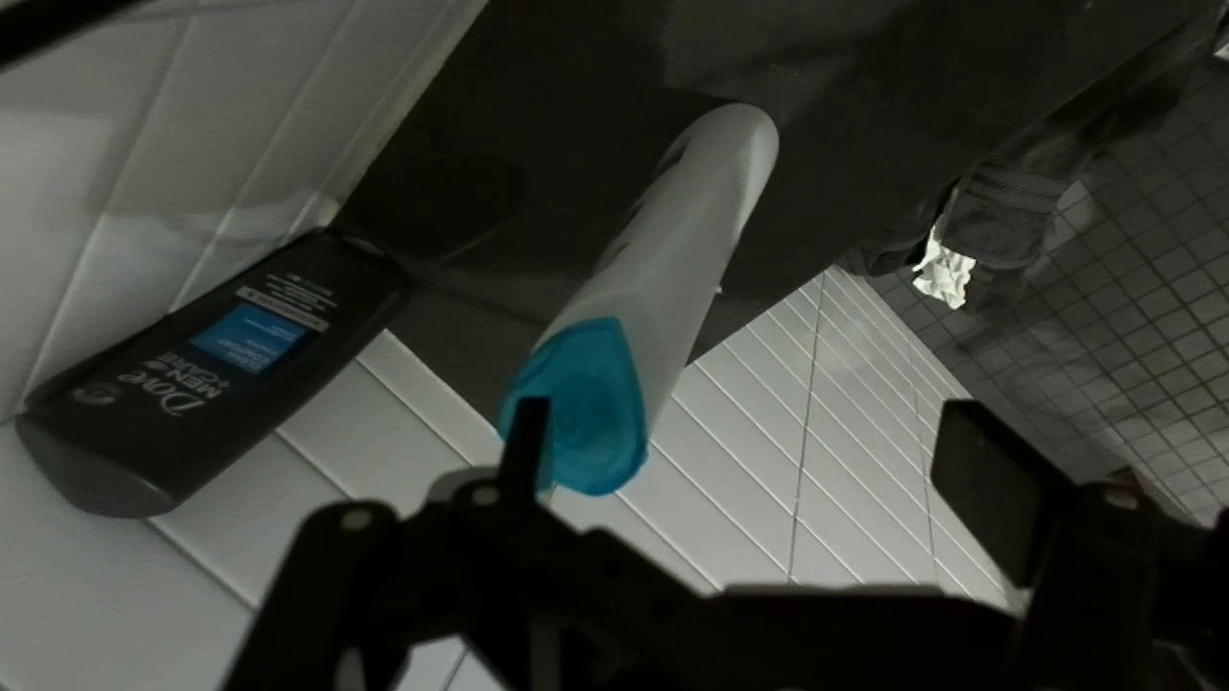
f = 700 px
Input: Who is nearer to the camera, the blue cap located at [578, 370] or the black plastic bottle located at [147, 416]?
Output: the blue cap
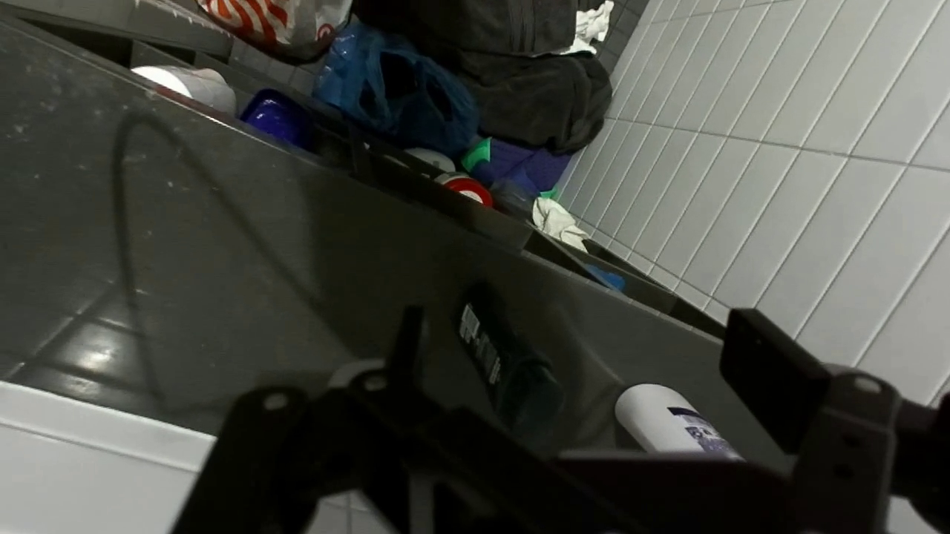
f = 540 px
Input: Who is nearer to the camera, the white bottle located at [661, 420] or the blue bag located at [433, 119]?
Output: the white bottle
